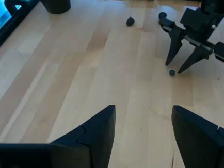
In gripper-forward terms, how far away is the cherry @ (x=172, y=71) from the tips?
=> ~11.7in.
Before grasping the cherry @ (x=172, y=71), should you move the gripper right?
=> Yep.
